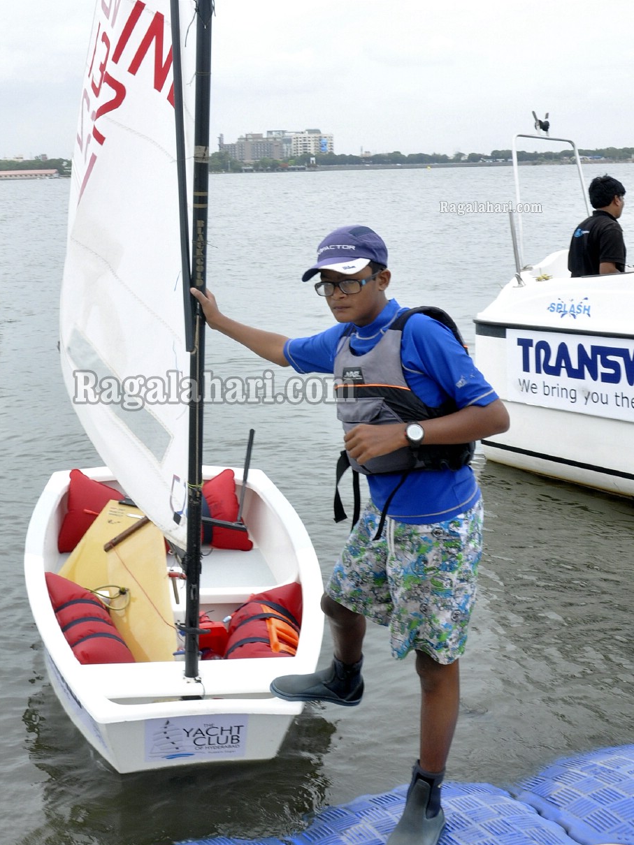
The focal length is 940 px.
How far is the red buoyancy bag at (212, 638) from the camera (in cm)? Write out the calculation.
Edges: (204, 612), (202, 659)
Real span: about 22.3 cm
Span in pixels = sqrt((204 - 202)^2 + (659 - 612)^2) = 47 px
Distance from the camera = focal length * real span / span in pixels = 940 * 22.3 / 47 = 446.0 cm
